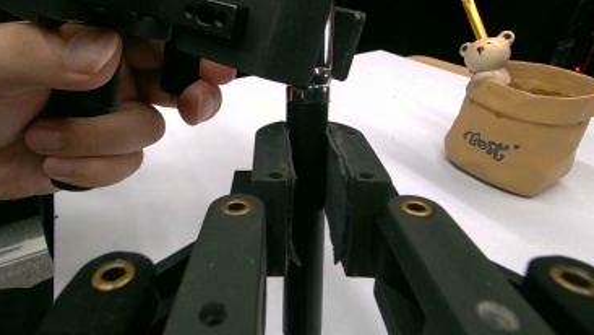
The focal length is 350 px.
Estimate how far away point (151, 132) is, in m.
0.170
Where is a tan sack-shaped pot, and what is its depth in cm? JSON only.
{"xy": [513, 137], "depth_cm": 23.7}
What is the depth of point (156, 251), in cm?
21.4
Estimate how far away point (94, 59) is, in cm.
12.0
